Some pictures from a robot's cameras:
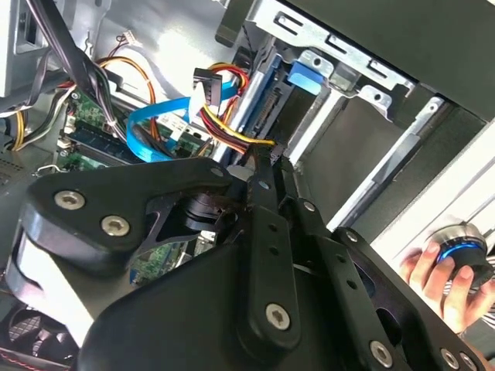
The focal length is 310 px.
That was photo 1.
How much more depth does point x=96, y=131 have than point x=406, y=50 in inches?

7.5

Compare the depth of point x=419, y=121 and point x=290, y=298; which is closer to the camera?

point x=290, y=298

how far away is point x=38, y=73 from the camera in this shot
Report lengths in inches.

8.8

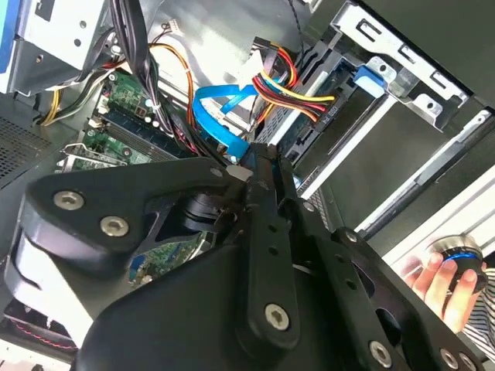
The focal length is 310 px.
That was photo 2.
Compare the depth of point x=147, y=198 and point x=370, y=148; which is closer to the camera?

point x=147, y=198

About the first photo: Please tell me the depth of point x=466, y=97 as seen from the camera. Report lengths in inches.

5.4

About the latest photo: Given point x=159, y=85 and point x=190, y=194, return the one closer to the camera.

point x=190, y=194

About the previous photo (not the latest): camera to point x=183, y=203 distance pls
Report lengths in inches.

4.2

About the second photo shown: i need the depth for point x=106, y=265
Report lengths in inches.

2.6

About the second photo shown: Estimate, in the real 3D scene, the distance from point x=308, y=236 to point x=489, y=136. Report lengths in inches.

5.1

